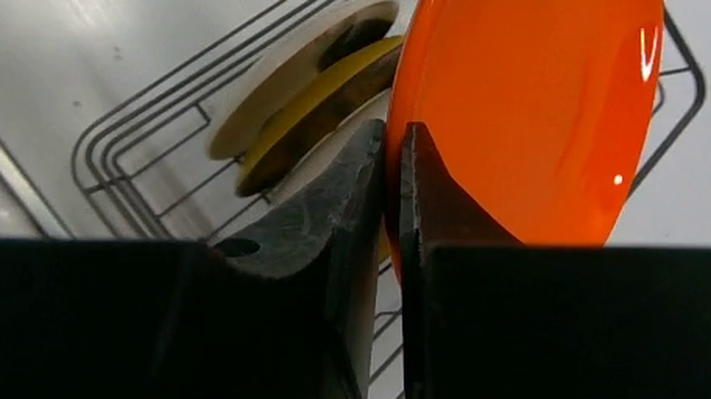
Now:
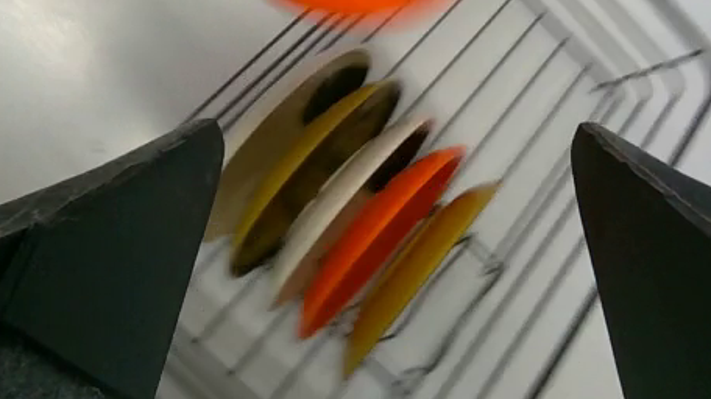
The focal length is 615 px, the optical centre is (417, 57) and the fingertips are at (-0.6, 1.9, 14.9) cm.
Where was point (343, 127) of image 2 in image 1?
[356, 78]
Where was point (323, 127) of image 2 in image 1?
[338, 76]
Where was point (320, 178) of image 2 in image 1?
[327, 123]
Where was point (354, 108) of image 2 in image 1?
[371, 61]
